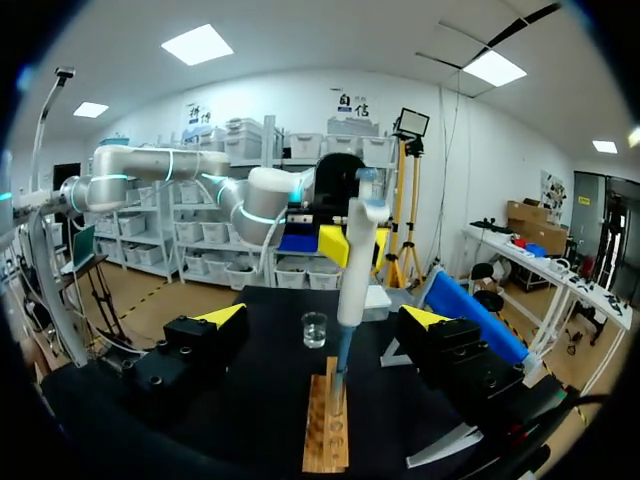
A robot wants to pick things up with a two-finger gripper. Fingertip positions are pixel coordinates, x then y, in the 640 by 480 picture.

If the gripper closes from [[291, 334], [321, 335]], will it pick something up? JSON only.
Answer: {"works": false, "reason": "finger_hits_object"}

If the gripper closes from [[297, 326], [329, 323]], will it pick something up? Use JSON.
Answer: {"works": true}

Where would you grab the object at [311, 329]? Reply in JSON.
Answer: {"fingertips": [[298, 327], [329, 328]]}

